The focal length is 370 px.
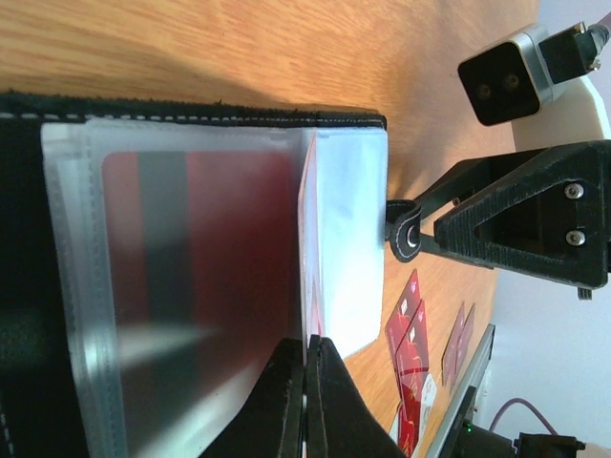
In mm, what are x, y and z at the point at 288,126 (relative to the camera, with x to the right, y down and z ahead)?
(-4, -30, 112)

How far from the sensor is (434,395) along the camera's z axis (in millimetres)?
367

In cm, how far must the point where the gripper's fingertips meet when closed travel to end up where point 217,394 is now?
2.7

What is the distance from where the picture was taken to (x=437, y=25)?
0.218 meters

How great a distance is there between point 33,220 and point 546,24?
77.2 centimetres

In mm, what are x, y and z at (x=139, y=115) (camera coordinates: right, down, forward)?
(-32, -22, 74)

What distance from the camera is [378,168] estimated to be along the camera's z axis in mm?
152

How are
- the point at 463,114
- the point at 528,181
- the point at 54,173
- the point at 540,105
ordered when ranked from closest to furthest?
the point at 54,173 → the point at 528,181 → the point at 540,105 → the point at 463,114

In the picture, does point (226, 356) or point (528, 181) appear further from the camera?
point (528, 181)

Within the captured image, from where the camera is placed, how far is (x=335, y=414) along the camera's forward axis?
0.193ft

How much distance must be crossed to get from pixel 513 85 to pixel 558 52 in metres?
0.023

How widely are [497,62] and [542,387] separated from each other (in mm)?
754

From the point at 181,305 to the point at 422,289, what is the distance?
0.737 ft

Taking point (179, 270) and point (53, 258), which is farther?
point (179, 270)

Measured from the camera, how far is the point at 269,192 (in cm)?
10.5

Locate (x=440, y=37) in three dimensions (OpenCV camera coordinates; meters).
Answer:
(0.084, -0.115, 0.226)

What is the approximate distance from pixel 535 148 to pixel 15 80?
9.31 inches

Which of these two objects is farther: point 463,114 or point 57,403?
point 463,114

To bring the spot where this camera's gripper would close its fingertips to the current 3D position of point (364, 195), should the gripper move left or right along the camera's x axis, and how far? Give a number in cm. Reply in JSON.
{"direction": "right", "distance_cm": 2.4}

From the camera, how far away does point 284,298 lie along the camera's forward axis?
11.7 centimetres

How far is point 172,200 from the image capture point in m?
0.080

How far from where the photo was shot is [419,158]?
22.7 centimetres

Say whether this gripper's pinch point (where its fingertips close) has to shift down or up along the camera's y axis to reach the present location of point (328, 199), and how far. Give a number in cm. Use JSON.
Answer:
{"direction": "up", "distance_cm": 4.3}

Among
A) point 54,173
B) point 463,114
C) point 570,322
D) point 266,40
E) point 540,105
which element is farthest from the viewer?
point 570,322

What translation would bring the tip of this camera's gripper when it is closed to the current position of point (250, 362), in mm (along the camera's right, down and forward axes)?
(-16, 6, 15)

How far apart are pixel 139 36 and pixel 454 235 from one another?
13.7 centimetres

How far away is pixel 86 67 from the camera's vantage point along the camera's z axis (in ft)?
0.223
